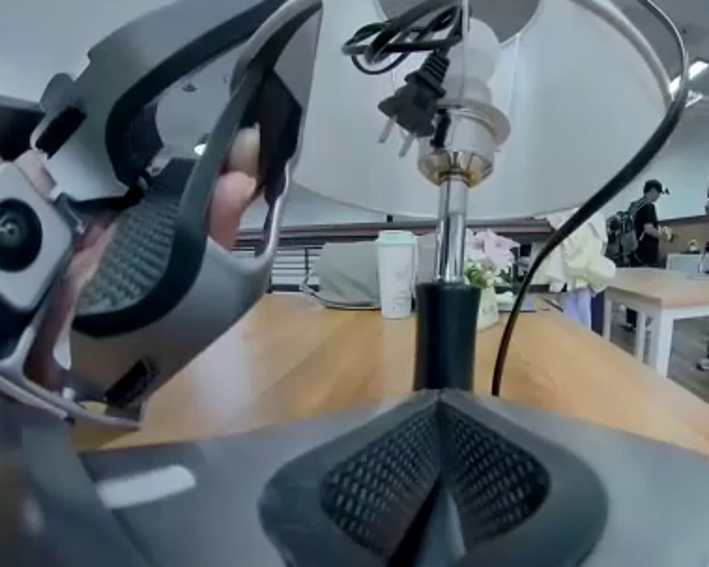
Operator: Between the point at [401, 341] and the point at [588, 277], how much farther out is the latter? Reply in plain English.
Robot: It's 17.0 centimetres deeper.
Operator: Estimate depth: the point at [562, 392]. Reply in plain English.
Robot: Depth: 24.7 centimetres.
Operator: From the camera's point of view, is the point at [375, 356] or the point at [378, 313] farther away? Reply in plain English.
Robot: The point at [378, 313] is the more distant one.
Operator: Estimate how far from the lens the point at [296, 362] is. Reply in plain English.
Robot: About 41.7 centimetres from the camera.
